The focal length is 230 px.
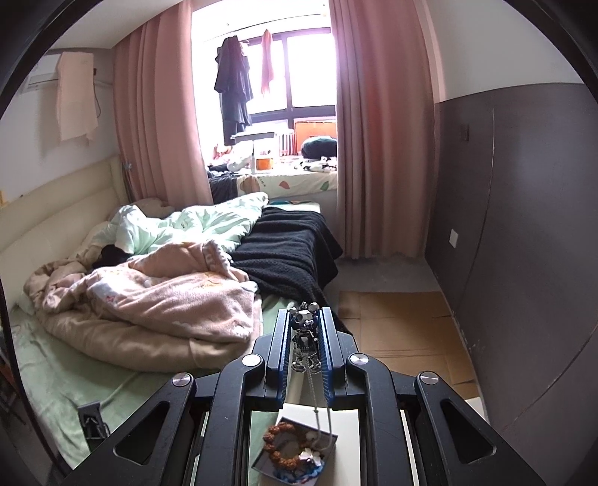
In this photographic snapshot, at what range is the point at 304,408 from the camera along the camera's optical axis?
0.389 m

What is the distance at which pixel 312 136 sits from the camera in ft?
6.784

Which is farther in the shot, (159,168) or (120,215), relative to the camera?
(159,168)

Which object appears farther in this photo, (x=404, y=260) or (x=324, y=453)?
(x=404, y=260)

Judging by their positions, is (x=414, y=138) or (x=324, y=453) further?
(x=414, y=138)

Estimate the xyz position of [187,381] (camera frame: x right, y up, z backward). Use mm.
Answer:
(-37, -40, -59)

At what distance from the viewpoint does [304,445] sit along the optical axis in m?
0.290

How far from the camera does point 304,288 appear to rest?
2.436ft

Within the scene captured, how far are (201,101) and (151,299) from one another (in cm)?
170.6

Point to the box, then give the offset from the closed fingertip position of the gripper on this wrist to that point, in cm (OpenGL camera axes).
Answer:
[326, 445], offset (3.9, -27.9, -16.2)

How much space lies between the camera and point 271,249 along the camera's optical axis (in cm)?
92.0

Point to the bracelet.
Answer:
[279,445]

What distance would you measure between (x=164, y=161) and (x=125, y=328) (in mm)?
1548

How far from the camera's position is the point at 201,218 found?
3.812ft

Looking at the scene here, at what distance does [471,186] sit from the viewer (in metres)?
0.882

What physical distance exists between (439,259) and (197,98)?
2.144 m

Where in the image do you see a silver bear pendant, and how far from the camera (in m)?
(305, 322), 0.111 m

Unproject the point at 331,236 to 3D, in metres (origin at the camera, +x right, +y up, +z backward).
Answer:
(0.158, 0.115, -1.244)

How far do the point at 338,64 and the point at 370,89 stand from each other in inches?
9.88

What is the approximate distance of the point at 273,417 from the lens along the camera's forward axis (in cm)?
38.7
